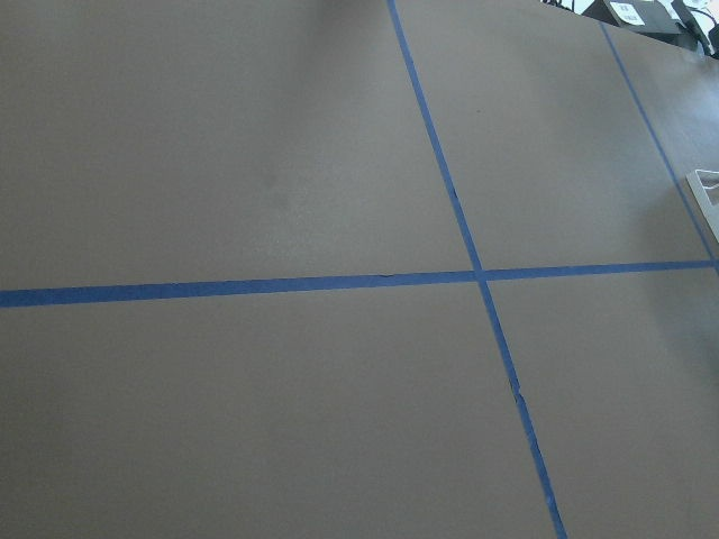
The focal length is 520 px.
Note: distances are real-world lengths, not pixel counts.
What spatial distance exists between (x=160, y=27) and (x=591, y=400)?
18.53 inches

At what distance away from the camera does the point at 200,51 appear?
41.4cm

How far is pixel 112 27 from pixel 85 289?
0.684 feet

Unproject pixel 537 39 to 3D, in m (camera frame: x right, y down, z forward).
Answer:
(0.228, -0.300, 0.671)

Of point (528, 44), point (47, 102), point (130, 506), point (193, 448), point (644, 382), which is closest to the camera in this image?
point (130, 506)

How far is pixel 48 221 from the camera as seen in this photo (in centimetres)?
31.0

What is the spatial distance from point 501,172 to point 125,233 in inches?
14.16

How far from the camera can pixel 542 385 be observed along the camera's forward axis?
1.434ft

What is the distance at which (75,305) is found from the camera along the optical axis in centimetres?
29.9

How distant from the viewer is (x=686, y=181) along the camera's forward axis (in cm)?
70.7

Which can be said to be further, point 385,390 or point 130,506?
point 385,390

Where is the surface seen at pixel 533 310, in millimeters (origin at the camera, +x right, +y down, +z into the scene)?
(155, 34, 468)

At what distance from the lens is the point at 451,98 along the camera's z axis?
0.54 m

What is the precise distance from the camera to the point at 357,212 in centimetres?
42.1

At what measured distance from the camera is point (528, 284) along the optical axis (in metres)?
0.48

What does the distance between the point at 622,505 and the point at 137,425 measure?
1.243ft

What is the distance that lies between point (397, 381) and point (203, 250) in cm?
16.2

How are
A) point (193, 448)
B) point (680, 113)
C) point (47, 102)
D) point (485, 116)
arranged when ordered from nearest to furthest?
1. point (193, 448)
2. point (47, 102)
3. point (485, 116)
4. point (680, 113)

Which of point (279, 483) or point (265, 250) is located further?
point (265, 250)

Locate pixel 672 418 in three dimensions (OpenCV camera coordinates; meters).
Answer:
(0.298, 0.139, 0.496)

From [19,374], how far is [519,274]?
1.272 ft

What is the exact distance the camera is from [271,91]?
431 millimetres

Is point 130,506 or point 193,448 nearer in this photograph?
point 130,506
